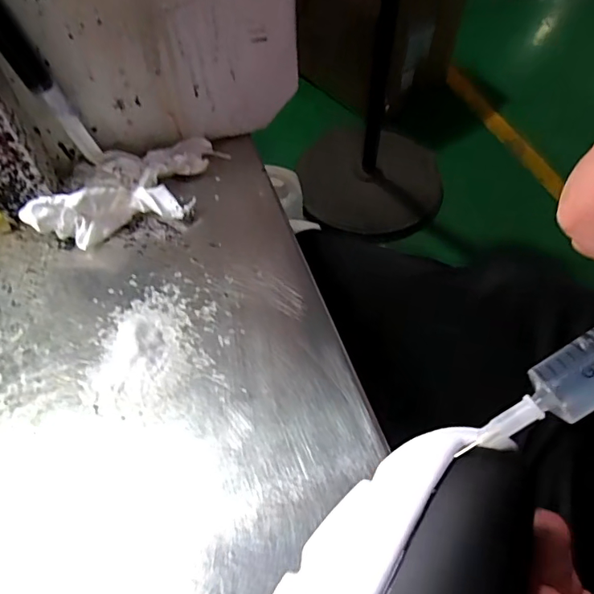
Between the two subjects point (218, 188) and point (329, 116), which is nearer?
point (218, 188)

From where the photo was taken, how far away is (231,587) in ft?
0.76

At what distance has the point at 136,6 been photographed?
30.6cm

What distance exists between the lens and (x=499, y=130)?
152.8 cm

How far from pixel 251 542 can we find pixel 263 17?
1.081 feet

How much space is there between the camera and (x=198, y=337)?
30.7cm

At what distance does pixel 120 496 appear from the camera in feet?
0.85

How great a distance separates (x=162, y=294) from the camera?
1.064 feet

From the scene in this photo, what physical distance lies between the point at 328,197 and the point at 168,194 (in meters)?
0.98

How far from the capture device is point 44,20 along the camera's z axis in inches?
11.67

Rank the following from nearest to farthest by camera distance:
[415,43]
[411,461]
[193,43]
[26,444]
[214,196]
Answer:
[411,461], [26,444], [193,43], [214,196], [415,43]

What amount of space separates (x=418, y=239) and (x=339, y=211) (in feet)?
0.72

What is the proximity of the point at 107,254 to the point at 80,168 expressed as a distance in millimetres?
76

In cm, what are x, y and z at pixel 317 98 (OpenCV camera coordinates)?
(6.4, -60.6, 149.9)

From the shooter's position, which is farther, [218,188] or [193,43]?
[218,188]

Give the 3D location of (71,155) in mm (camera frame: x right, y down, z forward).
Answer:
(-171, -108, 373)

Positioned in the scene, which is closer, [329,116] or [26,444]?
[26,444]

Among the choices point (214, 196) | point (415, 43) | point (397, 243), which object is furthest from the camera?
point (415, 43)

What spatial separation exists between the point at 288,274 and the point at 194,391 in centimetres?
10.0

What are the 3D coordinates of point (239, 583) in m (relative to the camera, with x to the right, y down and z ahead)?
(-0.028, 0.137, 0.232)

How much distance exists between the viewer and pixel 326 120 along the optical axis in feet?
4.85

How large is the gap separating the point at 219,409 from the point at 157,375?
0.04 m

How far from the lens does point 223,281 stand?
0.33 m
